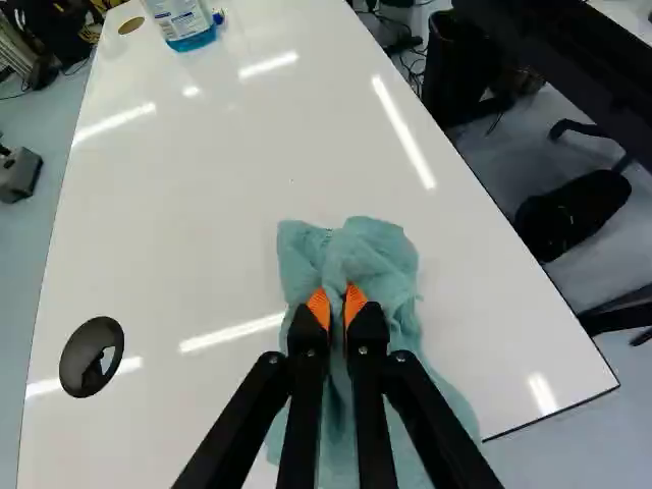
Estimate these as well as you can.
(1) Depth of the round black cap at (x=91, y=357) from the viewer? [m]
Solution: 0.270 m.
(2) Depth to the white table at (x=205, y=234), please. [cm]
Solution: 31.8 cm.
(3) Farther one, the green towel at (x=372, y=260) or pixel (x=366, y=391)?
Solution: The green towel at (x=372, y=260).
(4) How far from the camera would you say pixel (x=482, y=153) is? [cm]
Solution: 123.7 cm.
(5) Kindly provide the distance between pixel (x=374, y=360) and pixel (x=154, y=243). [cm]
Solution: 33.6 cm.
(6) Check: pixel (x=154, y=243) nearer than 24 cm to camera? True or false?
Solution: False.
